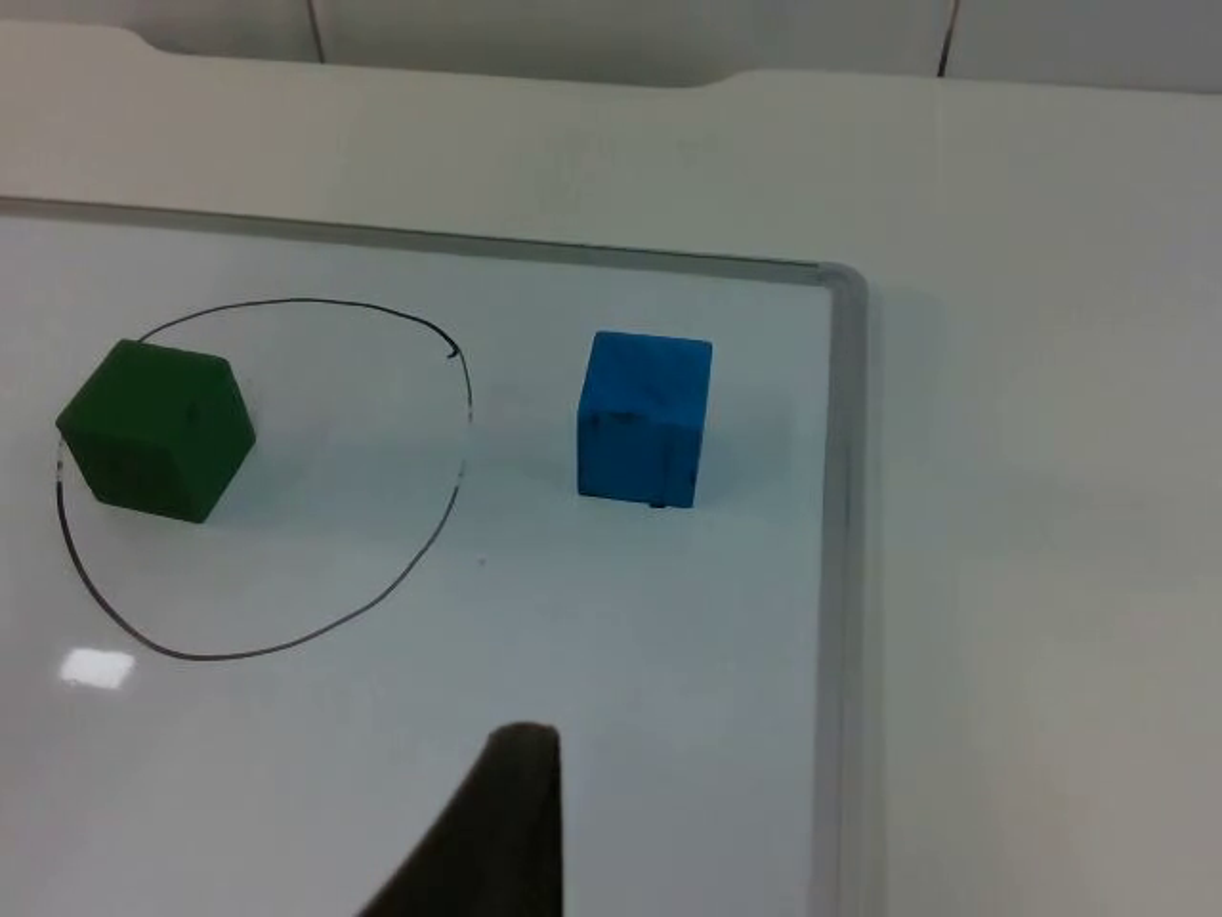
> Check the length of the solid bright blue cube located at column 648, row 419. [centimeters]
6.9 centimeters, roughly.
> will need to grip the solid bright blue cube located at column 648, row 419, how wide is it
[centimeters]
Something like 4.9 centimeters.
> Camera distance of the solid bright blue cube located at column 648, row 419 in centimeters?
Depth: 45.2 centimeters.
